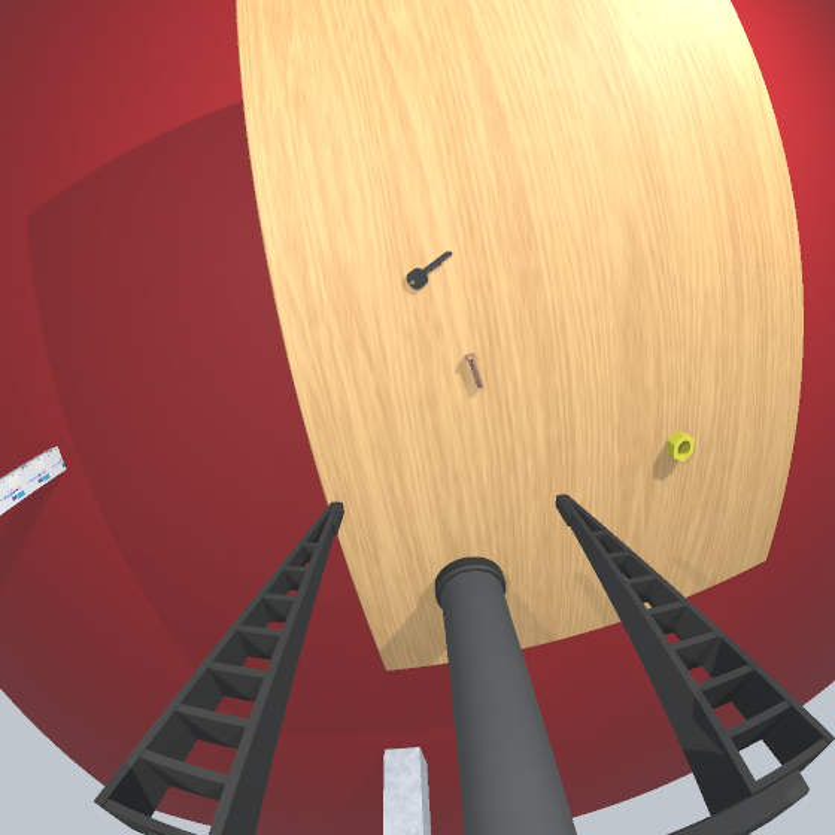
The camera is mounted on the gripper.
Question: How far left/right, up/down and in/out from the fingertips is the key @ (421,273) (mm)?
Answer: 8 mm to the left, 92 mm up, 273 mm forward

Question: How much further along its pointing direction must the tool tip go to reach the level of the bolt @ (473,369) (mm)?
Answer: 272 mm

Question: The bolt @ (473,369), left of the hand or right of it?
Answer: right

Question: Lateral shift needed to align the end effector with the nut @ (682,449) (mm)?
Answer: 322 mm to the right

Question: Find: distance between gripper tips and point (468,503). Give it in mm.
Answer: 324 mm

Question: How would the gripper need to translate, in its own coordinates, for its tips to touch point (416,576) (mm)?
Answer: 13 mm to the left, 260 mm down, 279 mm forward

